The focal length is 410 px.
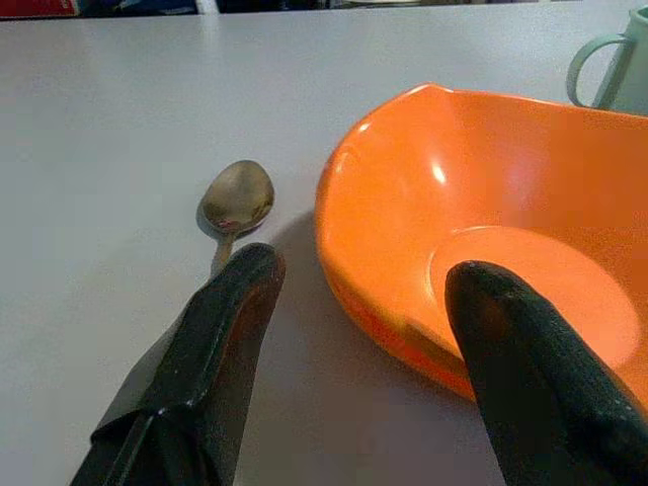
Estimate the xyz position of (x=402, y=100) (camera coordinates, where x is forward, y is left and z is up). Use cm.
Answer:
(20.6, -3.6, 7.1)

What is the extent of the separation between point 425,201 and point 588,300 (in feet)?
0.28

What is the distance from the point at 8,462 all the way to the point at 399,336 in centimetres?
13.4

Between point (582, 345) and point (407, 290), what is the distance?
0.344ft

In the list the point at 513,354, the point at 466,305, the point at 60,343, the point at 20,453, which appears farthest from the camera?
the point at 60,343

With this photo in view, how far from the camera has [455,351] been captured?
10.8 centimetres

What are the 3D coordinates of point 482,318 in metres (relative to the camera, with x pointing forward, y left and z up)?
(0.085, -0.031, -0.016)

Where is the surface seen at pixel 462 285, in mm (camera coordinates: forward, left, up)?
(96, -30, -10)

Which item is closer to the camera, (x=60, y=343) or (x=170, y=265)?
(x=60, y=343)

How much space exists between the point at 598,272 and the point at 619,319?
2.8 centimetres

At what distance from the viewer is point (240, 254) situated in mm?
98

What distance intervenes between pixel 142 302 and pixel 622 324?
206 millimetres

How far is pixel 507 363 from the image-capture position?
0.245 ft

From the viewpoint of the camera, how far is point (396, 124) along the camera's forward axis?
20.2cm

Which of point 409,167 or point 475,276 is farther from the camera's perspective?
point 409,167

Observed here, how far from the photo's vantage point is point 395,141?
201mm

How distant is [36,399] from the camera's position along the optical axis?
0.15 metres

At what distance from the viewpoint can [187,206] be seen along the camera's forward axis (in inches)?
9.56

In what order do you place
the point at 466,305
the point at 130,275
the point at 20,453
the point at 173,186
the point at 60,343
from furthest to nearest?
the point at 173,186 > the point at 130,275 > the point at 60,343 > the point at 20,453 > the point at 466,305

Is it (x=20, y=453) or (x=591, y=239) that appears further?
(x=591, y=239)

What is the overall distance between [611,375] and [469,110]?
18.6 centimetres

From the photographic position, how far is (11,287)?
0.636 ft

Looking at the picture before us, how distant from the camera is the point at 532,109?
221 millimetres
